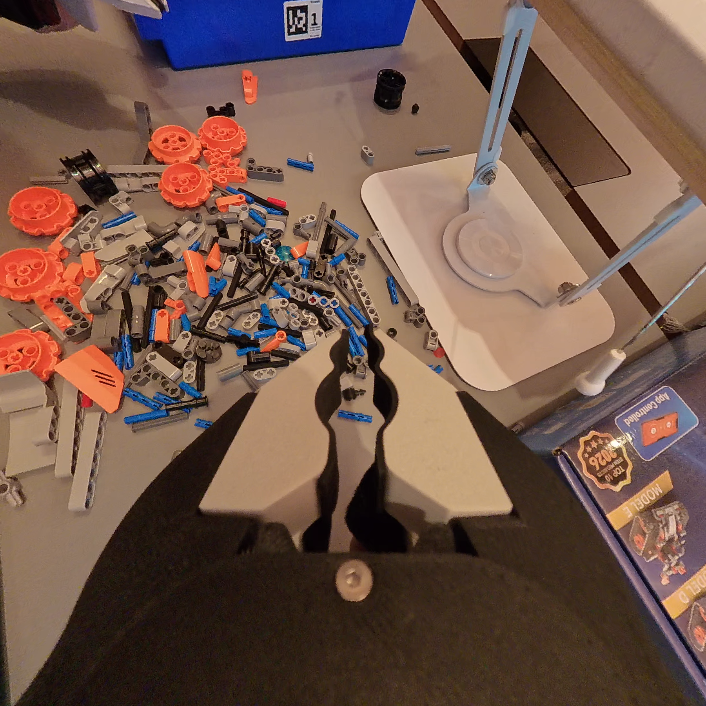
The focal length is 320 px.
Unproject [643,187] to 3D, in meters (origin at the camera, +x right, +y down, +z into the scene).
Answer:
(0.330, -0.187, 0.358)

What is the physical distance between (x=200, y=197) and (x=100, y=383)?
0.159 metres

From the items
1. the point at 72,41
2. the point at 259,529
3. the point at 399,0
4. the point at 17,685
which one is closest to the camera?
the point at 259,529

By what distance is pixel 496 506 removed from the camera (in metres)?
0.063

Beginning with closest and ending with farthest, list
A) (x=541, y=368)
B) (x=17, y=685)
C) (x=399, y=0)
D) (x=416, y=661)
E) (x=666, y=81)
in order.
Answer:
(x=416, y=661)
(x=666, y=81)
(x=17, y=685)
(x=541, y=368)
(x=399, y=0)

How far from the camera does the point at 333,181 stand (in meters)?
0.297

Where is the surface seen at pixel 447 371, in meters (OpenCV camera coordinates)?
(0.074, 0.015, 0.242)

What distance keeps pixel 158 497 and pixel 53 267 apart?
239 mm

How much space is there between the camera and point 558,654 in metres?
0.041

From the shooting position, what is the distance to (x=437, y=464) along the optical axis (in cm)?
7.1

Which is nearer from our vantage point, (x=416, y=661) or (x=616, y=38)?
(x=416, y=661)

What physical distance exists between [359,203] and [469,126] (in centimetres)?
17.8

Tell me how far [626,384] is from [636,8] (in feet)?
0.653

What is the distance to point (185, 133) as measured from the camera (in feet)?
0.907

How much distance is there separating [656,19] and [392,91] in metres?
0.280

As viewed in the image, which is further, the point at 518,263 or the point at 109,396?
the point at 518,263

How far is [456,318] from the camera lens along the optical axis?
0.841 ft

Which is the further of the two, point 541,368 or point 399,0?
point 399,0

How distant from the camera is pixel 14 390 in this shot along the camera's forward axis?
7.31 inches

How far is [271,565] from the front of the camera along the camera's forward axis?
5.0 centimetres

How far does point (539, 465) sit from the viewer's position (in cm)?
7.2

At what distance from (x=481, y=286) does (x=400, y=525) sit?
19.5 cm

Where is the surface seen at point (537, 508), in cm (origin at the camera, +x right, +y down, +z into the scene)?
(3.8, 3.2, 6.3)
